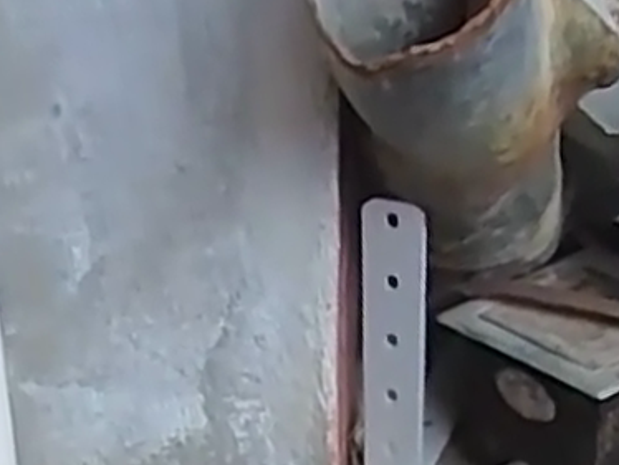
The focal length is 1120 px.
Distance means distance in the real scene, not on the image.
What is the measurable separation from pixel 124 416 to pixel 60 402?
3.8cm

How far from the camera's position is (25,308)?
64.3 centimetres

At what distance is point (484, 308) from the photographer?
704mm

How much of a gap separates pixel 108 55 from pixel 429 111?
0.590 ft

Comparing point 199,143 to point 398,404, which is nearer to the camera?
point 199,143

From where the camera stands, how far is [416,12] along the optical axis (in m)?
0.512

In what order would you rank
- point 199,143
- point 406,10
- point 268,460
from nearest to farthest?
1. point 406,10
2. point 199,143
3. point 268,460

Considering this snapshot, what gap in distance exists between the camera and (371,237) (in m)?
0.642

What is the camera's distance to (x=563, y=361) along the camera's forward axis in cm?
64.1

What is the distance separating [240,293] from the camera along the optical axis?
625 mm

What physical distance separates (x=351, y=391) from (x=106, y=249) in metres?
0.179

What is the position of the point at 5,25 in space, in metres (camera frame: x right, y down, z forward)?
(-0.151, -0.103, 0.581)

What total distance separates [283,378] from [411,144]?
17.9cm

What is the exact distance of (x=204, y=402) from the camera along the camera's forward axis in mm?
659

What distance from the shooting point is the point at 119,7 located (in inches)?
22.39

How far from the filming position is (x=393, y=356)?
2.221 feet

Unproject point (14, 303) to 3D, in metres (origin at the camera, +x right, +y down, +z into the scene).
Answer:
(-0.165, 0.041, 0.641)

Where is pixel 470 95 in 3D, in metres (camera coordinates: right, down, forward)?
(0.069, -0.059, 0.481)

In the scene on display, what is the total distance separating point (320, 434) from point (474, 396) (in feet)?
0.483

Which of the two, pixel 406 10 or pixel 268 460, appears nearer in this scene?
pixel 406 10

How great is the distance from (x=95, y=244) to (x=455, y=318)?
8.90 inches

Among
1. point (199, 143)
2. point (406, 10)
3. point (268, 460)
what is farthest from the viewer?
point (268, 460)
